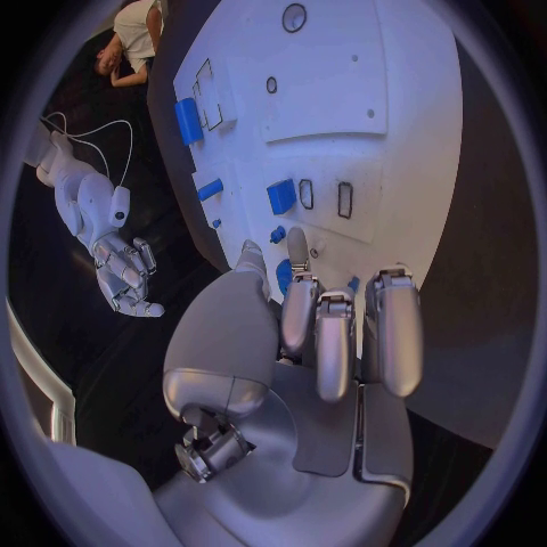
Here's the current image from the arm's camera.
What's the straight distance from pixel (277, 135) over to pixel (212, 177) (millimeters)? Approx. 152 millimeters
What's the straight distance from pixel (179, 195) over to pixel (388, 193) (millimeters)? Approx. 558 millimeters
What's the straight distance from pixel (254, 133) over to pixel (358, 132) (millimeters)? Approx. 110 millimeters
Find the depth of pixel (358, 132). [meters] Approx. 0.078 meters
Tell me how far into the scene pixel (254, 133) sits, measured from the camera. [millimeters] Approx. 140 millimeters
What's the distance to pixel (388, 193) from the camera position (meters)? Approx. 0.091 meters
